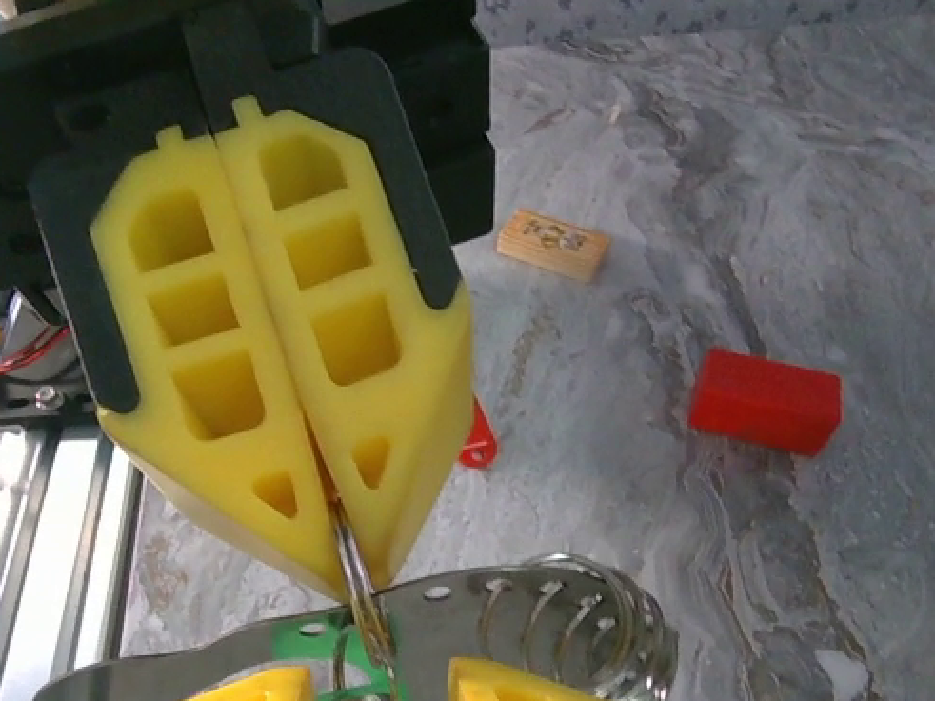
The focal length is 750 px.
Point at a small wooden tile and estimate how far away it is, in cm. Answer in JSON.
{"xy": [553, 242], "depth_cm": 43.8}
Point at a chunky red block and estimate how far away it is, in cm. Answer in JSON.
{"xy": [766, 399], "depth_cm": 34.0}
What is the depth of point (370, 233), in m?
0.10
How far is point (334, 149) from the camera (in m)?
0.10
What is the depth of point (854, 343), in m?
0.40
